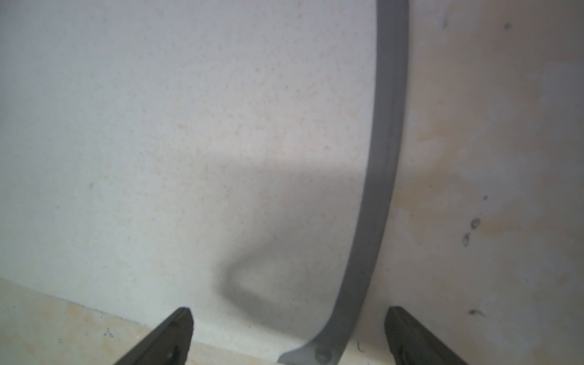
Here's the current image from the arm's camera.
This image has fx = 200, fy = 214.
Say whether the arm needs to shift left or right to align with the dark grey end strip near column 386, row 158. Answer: From what I can see, right.
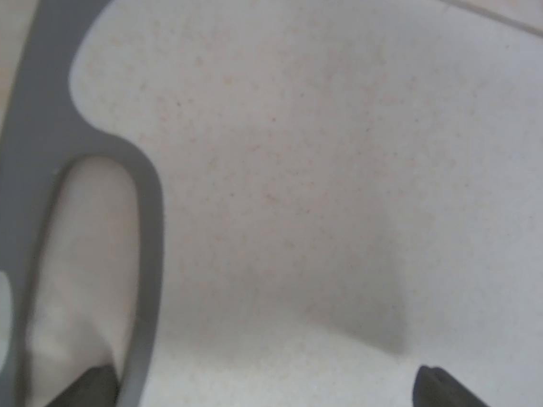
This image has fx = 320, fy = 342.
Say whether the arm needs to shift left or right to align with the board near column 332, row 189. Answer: From what I can see, right.
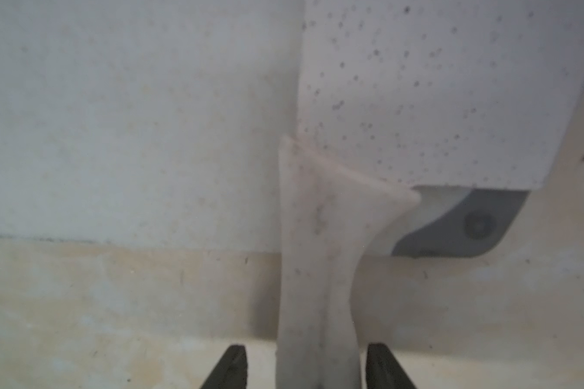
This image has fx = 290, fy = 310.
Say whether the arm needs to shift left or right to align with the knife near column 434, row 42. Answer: From what I can see, right.
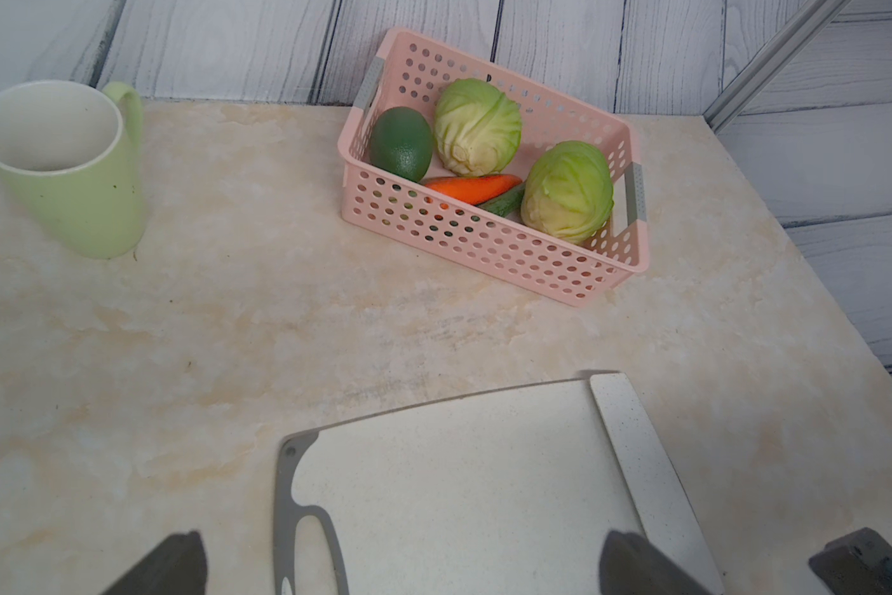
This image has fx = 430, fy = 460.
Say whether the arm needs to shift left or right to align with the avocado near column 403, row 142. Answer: From what I can see, right.
